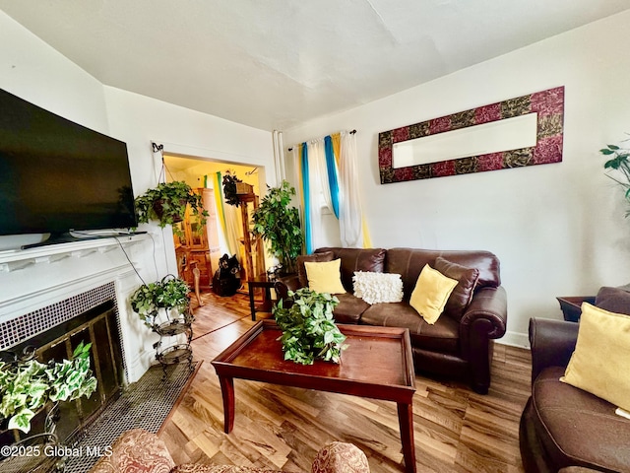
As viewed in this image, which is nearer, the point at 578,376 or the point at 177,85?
the point at 578,376

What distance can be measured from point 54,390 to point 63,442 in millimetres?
955

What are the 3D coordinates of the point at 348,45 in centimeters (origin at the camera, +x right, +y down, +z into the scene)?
(26, -143, 183)

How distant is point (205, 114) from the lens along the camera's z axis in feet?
9.18

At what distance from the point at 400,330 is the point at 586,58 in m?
2.47

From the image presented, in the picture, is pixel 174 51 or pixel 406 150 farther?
pixel 406 150

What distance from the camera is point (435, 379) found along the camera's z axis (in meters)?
1.89

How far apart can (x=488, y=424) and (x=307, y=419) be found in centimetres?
110

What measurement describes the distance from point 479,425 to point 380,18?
262cm

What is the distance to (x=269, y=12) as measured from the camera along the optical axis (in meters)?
1.48

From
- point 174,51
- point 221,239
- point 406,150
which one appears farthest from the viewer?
point 221,239

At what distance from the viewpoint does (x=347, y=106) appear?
2.93 metres

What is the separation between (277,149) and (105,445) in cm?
339

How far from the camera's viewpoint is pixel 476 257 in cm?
218

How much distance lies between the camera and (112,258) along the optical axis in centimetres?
193

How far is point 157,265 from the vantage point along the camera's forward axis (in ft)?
7.79

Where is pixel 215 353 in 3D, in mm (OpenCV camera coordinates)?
(-1028, 1200, 2506)

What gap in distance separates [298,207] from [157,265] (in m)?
1.95

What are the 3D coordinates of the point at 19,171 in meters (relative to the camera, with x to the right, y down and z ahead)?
(-1.49, -0.32, 1.23)

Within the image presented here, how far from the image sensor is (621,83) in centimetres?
176

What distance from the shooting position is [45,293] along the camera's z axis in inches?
56.4

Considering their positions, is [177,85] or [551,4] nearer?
[551,4]

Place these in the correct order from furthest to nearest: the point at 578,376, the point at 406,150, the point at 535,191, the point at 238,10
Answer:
the point at 406,150
the point at 535,191
the point at 238,10
the point at 578,376
